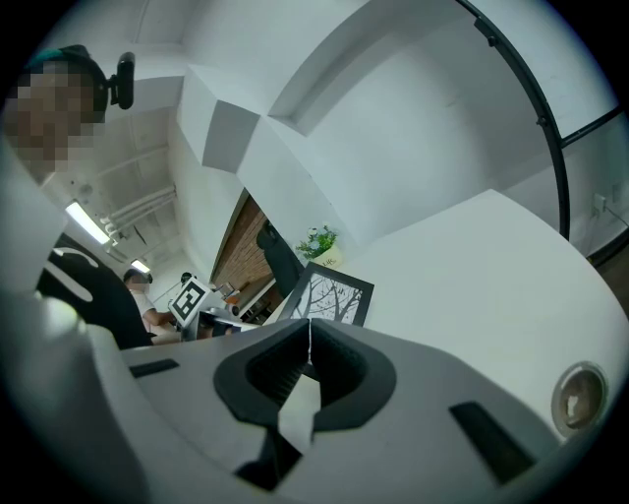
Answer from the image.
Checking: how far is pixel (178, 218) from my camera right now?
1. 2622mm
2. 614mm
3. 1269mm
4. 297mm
1.

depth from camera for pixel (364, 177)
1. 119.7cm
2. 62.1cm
2.

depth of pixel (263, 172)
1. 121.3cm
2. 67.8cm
2.

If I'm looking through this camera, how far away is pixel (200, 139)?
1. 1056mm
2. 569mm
2.

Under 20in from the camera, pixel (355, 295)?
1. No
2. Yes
2.

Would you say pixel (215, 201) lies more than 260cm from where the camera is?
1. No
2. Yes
1.

